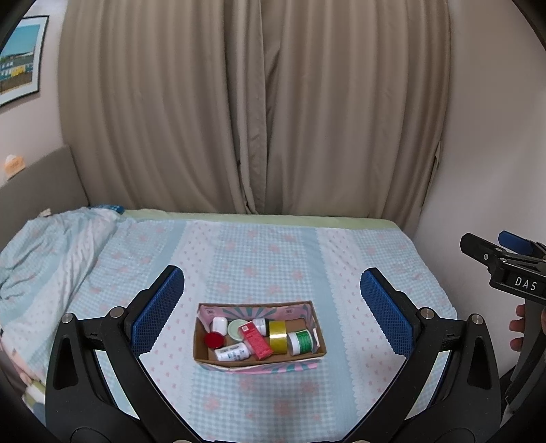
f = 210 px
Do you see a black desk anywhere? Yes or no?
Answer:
No
Say which is more distant from the camera: the point at <348, 378> or the point at <212, 302>.
Answer:
point at <212, 302>
How distant is the bed at pixel <273, 252> from the point at <449, 200> in mm? No need to be exact. Number only.
Answer:
906
Where in the image do you see a red box, and how far from the camera (in mm)?
Answer:
<257, 341>, 457 millimetres
